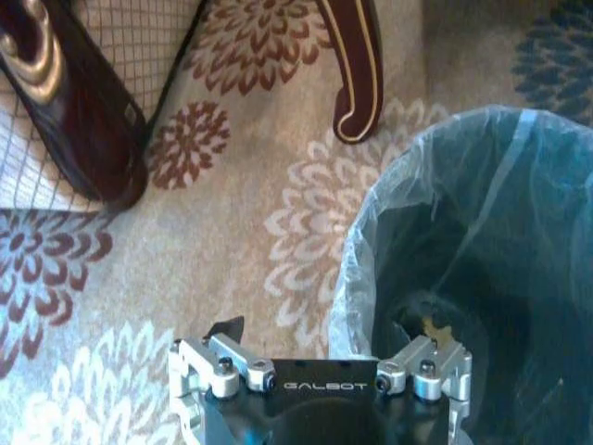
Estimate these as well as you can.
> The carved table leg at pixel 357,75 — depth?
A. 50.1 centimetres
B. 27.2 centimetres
A. 50.1 centimetres
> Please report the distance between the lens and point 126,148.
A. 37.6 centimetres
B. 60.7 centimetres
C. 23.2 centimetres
B. 60.7 centimetres
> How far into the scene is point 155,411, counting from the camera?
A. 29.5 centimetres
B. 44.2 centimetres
B. 44.2 centimetres
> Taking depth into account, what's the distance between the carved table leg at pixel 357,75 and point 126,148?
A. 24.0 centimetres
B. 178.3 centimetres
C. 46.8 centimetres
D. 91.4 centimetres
C. 46.8 centimetres
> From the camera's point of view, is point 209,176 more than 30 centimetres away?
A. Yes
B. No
A. Yes
